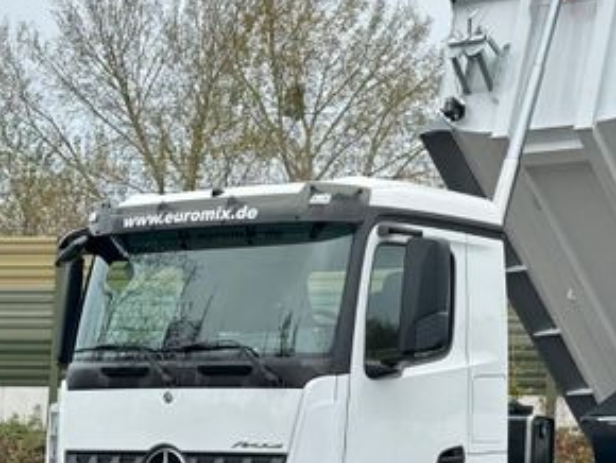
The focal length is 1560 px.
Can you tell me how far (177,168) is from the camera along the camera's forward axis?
85.1ft

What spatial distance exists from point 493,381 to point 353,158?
1762 centimetres

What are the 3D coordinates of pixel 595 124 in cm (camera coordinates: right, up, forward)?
(170, 64, 913)

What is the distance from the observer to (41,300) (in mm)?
23551

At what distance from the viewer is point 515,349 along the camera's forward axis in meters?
8.78

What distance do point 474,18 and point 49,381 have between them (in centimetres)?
1447

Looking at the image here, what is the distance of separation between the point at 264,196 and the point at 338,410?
3.98ft

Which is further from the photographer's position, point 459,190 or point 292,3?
point 292,3

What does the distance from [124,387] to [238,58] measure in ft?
61.6

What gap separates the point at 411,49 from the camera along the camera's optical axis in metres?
26.6

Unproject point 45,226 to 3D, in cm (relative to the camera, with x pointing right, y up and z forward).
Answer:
(-475, 9, 2891)

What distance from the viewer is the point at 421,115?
26.2 meters

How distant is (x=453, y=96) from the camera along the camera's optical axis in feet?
32.1

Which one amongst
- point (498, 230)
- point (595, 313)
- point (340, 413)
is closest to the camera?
point (340, 413)

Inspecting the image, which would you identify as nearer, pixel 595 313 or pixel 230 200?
pixel 230 200

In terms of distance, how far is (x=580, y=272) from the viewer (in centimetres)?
1009

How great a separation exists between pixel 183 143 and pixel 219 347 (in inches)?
741

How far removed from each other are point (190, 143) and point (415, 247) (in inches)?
738

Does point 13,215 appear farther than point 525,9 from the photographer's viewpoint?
Yes

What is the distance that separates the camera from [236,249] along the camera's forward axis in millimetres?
7859

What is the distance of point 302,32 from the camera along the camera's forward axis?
1027 inches

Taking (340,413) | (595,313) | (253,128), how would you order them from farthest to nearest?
1. (253,128)
2. (595,313)
3. (340,413)

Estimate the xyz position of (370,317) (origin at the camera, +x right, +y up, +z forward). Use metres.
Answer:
(0.30, -0.41, 7.48)
